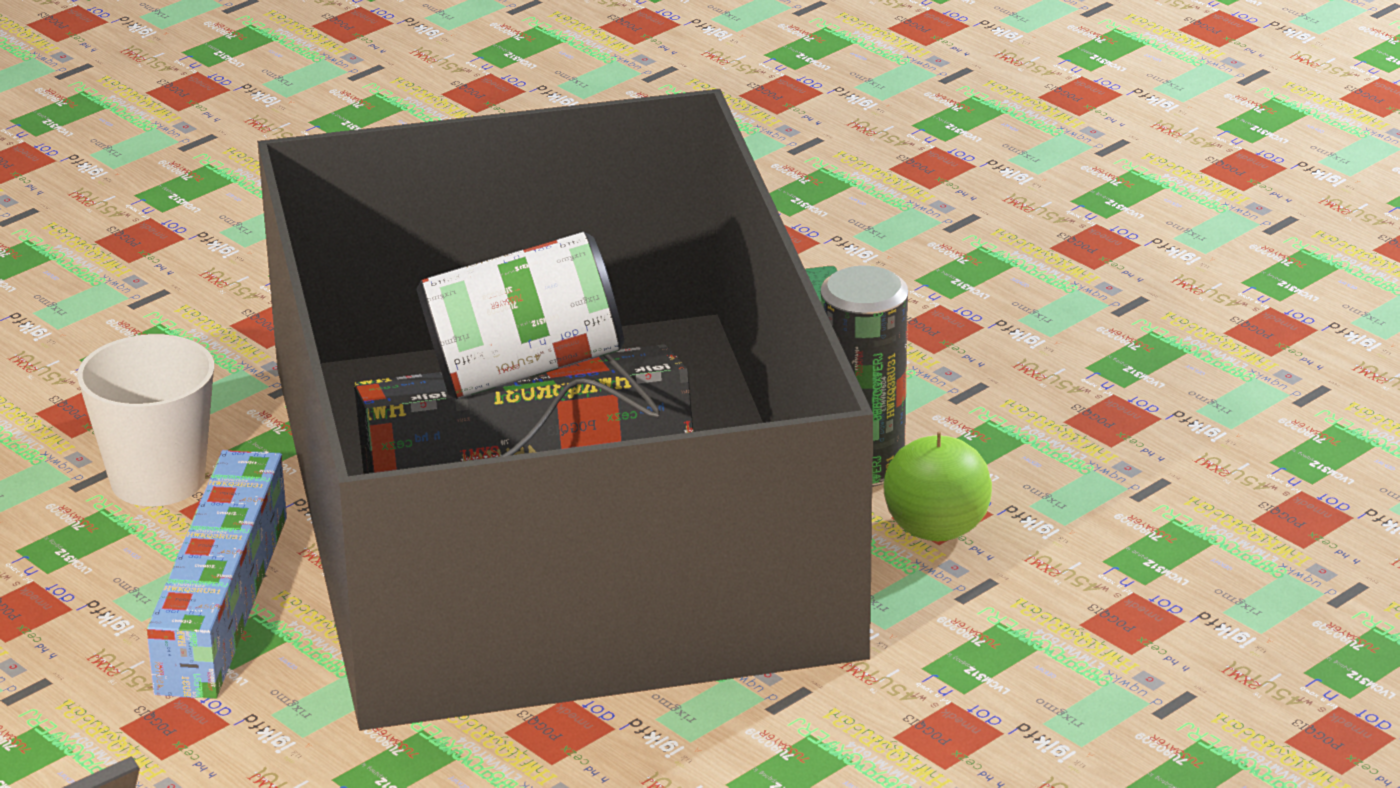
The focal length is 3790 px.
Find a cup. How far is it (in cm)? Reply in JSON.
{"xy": [150, 415], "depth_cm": 230.7}
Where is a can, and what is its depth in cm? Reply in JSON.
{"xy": [521, 315], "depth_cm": 223.1}
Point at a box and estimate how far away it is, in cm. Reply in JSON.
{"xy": [217, 575], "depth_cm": 220.7}
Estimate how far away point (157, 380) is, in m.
2.381
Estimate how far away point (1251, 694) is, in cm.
217.6
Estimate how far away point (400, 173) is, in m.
2.427
